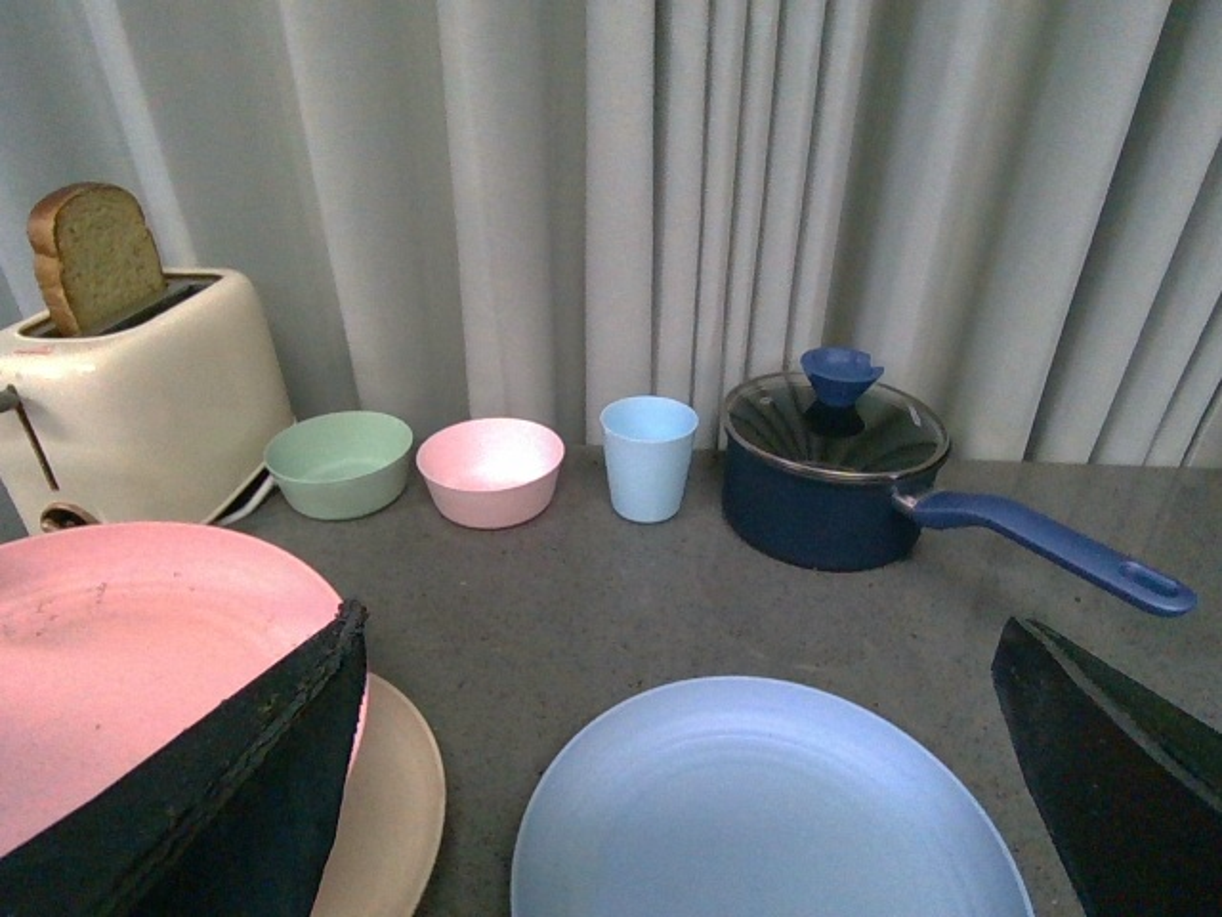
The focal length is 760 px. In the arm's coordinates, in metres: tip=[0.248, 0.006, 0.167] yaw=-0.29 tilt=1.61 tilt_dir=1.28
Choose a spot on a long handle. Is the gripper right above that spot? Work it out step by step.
Long handle: at (1138, 583)
Going straight down, the gripper lands: below the image
Gap right in the image ≈ 0.267 m
Gap up in the image ≈ 0.251 m
Image right, in the arm's axes = (cos(yaw), sin(yaw)) = (cos(-0.29), sin(-0.29)) = (0.958, -0.286)
Image up, in the arm's axes = (-sin(yaw), cos(yaw)) = (0.286, 0.958)
Move = gap right · image right + gap up · image up = 0.267 · (0.958, -0.286) + 0.251 · (0.286, 0.958) = (0.328, 0.164) m
Target = tip + move = (0.248, 0.006) + (0.328, 0.164) = (0.576, 0.170) m
Length of the move = √(0.328² + 0.164²) = 0.367 m
Lined up (within 0.02 m)? 0.367 ≥ 0.02, so no
